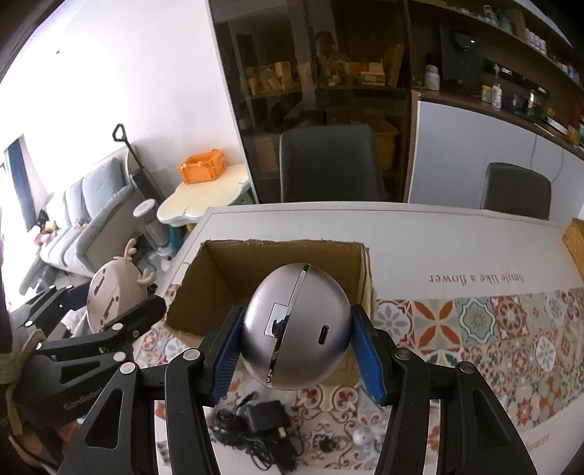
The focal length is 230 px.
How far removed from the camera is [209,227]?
61.6 centimetres

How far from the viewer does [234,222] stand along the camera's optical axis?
60.9 cm

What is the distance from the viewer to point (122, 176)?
62.25 inches

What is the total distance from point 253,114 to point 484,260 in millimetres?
1142

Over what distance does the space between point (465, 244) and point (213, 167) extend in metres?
1.402

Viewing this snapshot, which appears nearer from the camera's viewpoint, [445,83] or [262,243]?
[262,243]

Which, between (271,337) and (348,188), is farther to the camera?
(348,188)

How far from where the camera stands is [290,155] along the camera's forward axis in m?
0.829

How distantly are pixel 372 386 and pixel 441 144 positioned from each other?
3.432 ft

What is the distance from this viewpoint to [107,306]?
0.117 m

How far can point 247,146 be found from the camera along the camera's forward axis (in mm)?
1129

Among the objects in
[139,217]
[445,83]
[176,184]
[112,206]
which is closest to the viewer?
[445,83]

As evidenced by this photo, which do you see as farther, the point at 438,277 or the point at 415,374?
the point at 438,277

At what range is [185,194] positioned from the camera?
4.475 ft

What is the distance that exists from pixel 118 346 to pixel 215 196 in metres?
1.264

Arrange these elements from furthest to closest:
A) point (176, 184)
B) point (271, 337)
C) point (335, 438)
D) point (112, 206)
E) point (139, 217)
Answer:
point (176, 184)
point (112, 206)
point (139, 217)
point (335, 438)
point (271, 337)

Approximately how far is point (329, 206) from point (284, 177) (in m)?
0.334

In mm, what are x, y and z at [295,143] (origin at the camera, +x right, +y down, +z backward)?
(13, -354, -811)

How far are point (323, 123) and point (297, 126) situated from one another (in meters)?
0.147

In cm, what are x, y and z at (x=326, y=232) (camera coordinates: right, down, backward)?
(7.9, -1.2, -52.5)

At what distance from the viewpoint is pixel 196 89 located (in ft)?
3.945

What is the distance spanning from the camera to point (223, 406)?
10.67 inches

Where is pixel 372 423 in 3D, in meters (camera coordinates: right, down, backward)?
(0.111, 0.253, -0.223)
